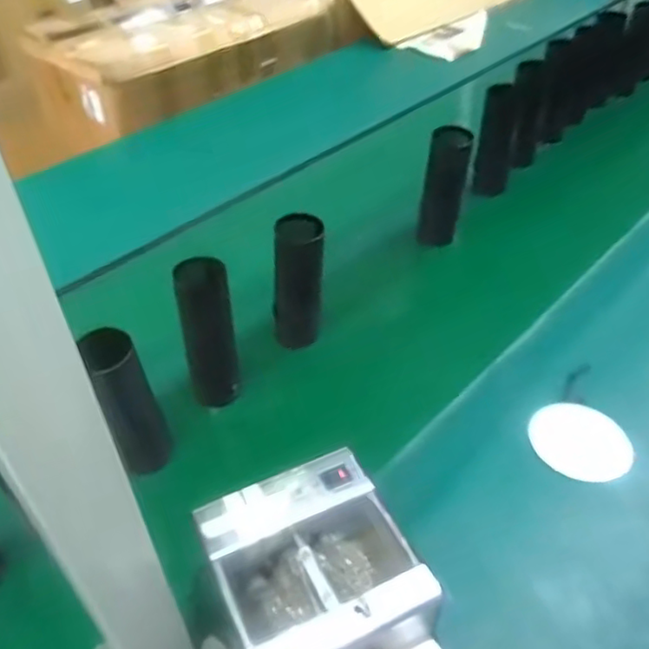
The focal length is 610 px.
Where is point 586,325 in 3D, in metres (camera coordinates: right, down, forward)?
(0.332, 0.002, 0.802)

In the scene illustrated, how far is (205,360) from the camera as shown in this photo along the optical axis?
2.134ft

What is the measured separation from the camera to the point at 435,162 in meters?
0.87

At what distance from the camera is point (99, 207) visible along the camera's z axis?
3.580 ft

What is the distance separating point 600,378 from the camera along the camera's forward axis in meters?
0.75

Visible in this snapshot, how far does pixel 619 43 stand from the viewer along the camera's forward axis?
129.8 cm

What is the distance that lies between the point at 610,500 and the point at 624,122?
1022mm

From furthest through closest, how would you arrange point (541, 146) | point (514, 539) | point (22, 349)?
point (541, 146)
point (514, 539)
point (22, 349)

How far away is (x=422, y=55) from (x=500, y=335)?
0.80 m

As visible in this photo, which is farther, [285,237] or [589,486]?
[285,237]

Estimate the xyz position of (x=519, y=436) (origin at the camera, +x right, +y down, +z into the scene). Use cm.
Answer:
(20.2, 11.8, 65.1)

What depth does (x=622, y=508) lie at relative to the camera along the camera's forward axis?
59.2cm

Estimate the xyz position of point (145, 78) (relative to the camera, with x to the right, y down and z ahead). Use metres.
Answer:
(-0.375, -0.512, 1.262)

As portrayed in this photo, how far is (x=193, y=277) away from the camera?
612mm

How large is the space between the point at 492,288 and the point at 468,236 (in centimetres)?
9.8

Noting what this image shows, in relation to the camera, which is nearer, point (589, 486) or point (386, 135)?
point (589, 486)

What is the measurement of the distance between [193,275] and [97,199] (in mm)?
580

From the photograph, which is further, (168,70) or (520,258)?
(168,70)

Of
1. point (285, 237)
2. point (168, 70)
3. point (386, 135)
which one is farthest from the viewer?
point (168, 70)

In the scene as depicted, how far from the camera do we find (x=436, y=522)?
56.2 cm

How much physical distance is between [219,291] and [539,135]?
0.77m

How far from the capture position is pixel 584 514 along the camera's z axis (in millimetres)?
581

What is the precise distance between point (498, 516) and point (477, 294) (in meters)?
0.57
